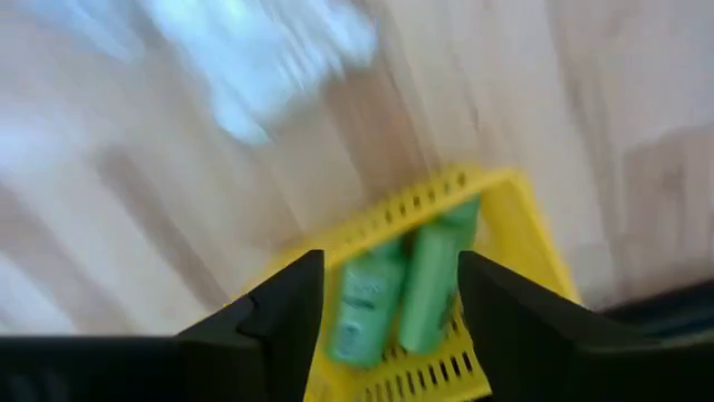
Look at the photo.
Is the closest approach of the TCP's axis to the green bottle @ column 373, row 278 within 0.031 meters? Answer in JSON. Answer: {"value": false}
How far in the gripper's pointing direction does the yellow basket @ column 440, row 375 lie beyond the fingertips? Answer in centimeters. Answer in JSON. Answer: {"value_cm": 6.1}
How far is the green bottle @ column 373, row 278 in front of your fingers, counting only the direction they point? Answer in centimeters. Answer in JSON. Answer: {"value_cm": 5.7}
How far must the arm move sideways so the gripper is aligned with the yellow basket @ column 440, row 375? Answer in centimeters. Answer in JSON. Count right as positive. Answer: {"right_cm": 3.6}
